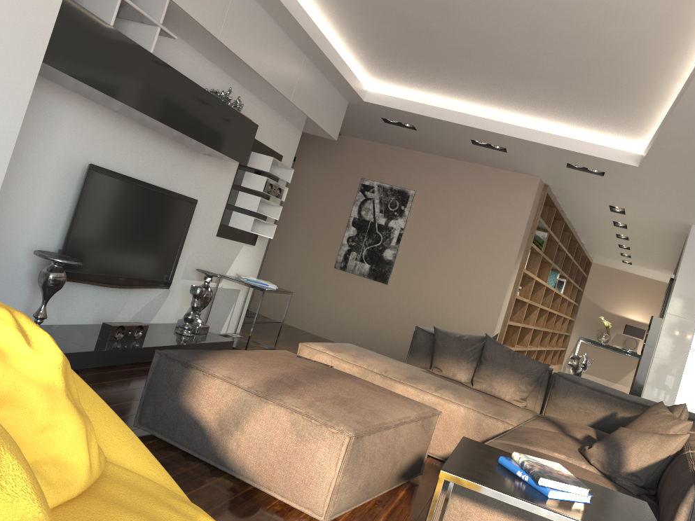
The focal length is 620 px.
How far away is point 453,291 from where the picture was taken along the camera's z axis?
6.95m

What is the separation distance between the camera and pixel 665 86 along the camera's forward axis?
380 centimetres

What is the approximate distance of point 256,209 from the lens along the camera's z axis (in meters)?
5.40

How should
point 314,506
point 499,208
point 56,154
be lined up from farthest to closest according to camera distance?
1. point 499,208
2. point 56,154
3. point 314,506

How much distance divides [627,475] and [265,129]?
13.6ft

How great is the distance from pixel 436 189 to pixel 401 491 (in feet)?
15.4

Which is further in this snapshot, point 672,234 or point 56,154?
point 672,234

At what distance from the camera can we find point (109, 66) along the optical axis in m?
3.25

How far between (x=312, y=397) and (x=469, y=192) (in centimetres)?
484

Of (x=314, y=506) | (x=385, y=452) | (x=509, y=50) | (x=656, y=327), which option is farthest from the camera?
(x=656, y=327)

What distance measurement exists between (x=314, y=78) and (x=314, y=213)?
2780 millimetres

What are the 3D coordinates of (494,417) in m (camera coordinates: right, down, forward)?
(0.86, 0.92, 3.54)

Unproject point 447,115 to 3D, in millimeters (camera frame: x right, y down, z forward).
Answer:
(923, -1339, 5629)

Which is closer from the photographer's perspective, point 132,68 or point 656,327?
point 132,68

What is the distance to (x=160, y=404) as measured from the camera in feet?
9.13

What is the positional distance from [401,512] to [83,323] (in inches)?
99.5

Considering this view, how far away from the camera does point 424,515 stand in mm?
2785

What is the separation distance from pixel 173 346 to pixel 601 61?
11.1 feet

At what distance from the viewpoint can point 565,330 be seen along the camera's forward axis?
1182 cm

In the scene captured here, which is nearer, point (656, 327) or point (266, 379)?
point (266, 379)

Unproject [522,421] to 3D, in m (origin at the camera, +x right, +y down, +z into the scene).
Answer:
(1.05, 0.97, 3.63)

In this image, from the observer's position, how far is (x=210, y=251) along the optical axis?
534 cm

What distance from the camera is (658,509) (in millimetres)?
2478
